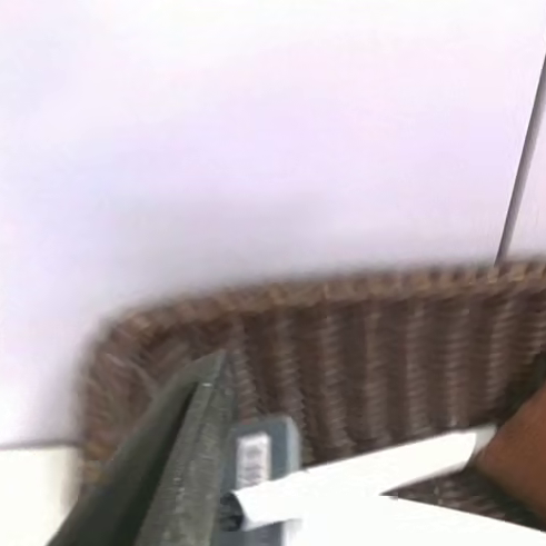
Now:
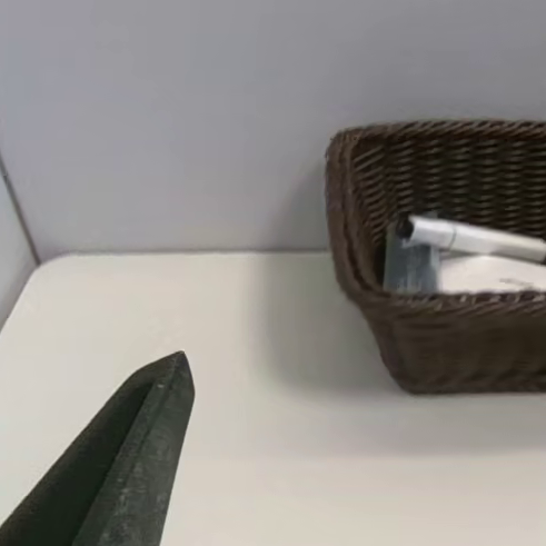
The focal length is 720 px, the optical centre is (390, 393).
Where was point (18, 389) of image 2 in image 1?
out of view
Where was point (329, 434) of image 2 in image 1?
out of view
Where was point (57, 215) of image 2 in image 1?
out of view
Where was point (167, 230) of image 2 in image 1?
out of view
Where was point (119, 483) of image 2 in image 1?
on the gripper
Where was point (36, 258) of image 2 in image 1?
out of view
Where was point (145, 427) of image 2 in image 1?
on the gripper
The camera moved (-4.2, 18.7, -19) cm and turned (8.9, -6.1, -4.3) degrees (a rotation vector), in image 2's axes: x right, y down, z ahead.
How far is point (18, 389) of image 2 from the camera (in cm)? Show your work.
In image 1: out of view, so can't triangulate
Estimated depth ≈ 45.0 cm
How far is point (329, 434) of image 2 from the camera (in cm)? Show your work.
In image 1: out of view, so can't triangulate
Estimated depth ≈ 42.8 cm
